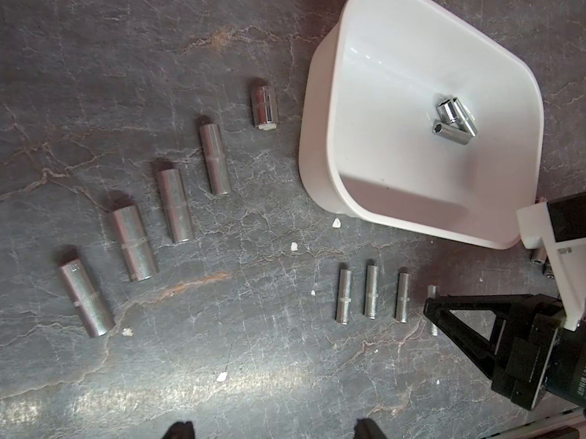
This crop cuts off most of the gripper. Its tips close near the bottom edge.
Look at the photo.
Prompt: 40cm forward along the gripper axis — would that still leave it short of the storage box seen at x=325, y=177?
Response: no

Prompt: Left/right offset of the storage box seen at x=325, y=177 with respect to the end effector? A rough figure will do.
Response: My estimate is 4cm right.

